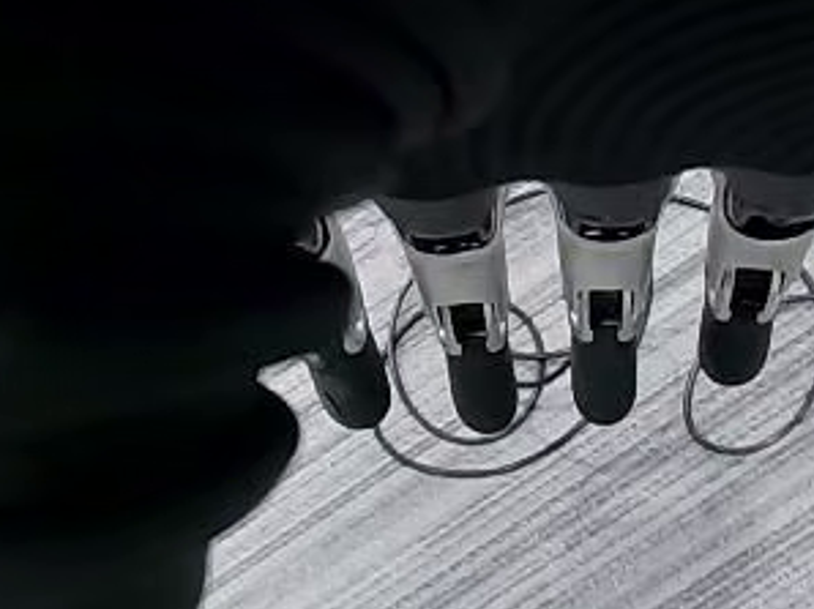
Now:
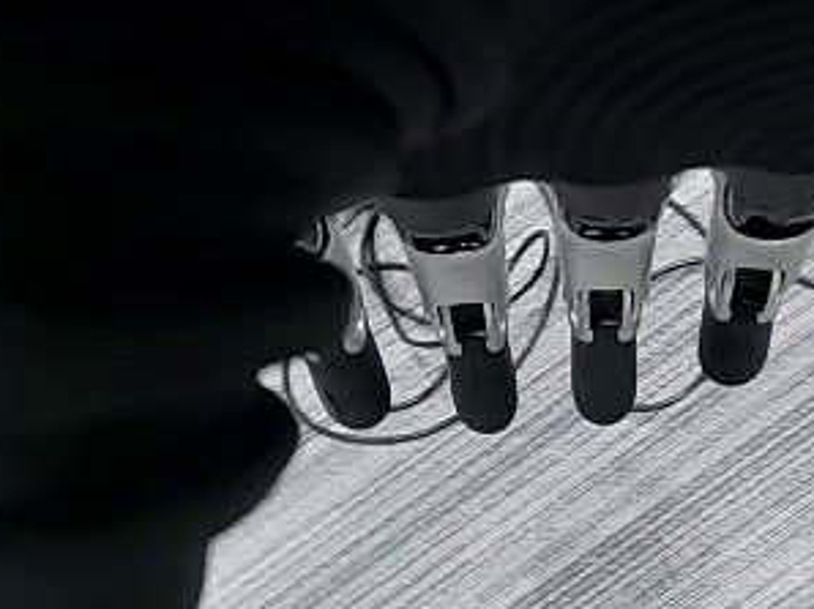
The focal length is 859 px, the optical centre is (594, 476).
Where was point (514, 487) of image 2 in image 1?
[598, 527]
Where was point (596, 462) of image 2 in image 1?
[683, 505]
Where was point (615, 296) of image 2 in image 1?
on the gripper
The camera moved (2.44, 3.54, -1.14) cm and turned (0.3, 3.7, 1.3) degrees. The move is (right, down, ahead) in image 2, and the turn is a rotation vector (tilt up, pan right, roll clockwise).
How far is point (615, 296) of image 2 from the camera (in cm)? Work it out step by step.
Same point in image 1: it moves with the camera, so can't triangulate
Depth by eye ~ 16.4 cm
